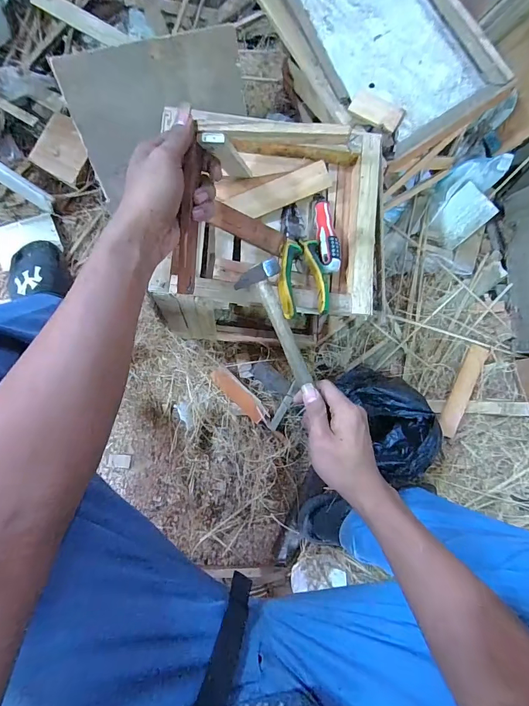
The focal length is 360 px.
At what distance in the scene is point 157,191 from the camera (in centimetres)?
31.0

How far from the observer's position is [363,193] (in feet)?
1.562

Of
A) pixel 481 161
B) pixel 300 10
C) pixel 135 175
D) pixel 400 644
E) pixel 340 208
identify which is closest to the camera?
pixel 135 175

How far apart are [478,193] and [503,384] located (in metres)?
0.397

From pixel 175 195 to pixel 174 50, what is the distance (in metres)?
0.404

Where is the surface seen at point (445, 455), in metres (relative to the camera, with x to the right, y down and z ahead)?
(0.361, 0.205, 0.715)

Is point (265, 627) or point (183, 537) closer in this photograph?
point (265, 627)

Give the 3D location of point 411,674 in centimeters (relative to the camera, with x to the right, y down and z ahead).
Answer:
(14.0, 30.7, 34.0)

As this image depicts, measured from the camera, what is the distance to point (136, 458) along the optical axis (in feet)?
2.289

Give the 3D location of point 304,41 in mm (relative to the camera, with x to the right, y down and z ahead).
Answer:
(63, -485, 563)

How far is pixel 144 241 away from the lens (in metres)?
0.316

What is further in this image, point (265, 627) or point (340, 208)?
point (340, 208)

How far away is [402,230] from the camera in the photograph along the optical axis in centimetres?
76.9

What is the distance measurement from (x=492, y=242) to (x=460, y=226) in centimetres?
11.4

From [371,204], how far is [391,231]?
331mm

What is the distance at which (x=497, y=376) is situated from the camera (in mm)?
740

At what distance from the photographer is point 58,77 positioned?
579 mm

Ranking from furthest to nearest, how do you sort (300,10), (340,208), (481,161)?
(481,161)
(300,10)
(340,208)

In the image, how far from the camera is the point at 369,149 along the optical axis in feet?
1.580

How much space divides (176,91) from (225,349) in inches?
17.40

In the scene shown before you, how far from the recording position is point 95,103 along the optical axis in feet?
1.984

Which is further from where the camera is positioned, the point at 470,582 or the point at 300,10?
the point at 300,10

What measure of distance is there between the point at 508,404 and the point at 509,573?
439mm
